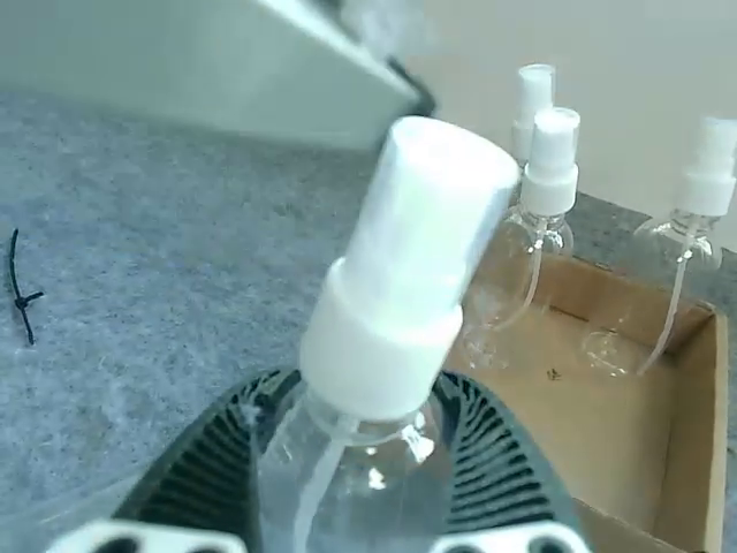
Let me check the distance from the surface at <629, 484> to the surface at <88, 244>. Use centimeters. Don't use digits.
Answer:
Thirty-four centimetres.
Let me check the distance from the surface at <19, 483> to the surface at <276, 528>. Use centimeters. Don't use digits.
Answer:
Nineteen centimetres.
Let me check the distance from the surface at <549, 160> to the surface at <341, 293>. Use centimeters. Don't use digits.
Answer:
Fifteen centimetres.
Which of the two, the surface at <341, 293> or the surface at <549, 160>, is further from the camera?
Answer:
The surface at <549, 160>.
Is distance camera to the surface at <88, 244> smaller than 20 centimetres?
Answer:
No.
Of the two, the surface at <25, 384> and the surface at <276, 528>, which is closest to the camera?
Answer:
The surface at <276, 528>.
What's the range from the camera to the surface at <19, 483>? Use centimeters. Don't use digits.
Answer:
Twenty-two centimetres.
